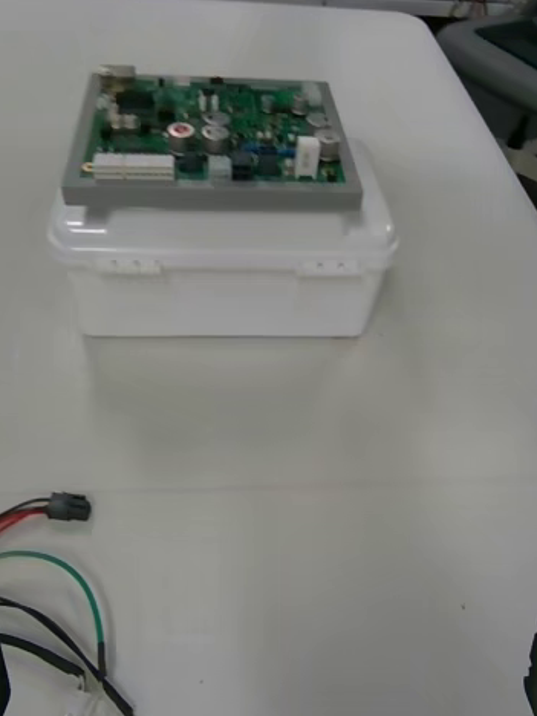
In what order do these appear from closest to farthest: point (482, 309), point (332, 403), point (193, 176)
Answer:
1. point (193, 176)
2. point (332, 403)
3. point (482, 309)

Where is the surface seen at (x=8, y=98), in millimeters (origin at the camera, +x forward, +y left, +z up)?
(730, 316, 316)

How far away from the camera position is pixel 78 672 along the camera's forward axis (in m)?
0.33

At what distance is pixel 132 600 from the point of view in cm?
36.1

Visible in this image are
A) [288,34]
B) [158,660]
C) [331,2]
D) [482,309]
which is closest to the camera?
[158,660]

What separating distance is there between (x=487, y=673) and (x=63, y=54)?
0.86m

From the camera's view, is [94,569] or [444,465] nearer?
[94,569]

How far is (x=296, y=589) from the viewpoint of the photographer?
0.37 metres

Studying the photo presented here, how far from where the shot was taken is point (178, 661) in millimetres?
341

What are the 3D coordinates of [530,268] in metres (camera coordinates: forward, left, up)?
(0.601, -0.266, 0.091)

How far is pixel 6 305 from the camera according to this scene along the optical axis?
1.669 feet

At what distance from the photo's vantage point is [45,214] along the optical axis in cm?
59.0

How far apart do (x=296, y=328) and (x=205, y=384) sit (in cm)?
8.6

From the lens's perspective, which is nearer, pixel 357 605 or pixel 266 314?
pixel 357 605

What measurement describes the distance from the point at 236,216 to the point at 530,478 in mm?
287

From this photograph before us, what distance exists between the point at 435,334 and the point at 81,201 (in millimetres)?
312

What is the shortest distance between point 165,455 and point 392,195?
1.326 ft

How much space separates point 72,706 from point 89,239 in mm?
280

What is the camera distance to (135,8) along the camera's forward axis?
941 mm

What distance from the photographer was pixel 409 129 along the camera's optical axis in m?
0.77

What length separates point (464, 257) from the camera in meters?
0.60

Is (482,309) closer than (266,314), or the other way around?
(266,314)

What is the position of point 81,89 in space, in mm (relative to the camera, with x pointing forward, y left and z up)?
(757, 235, 339)
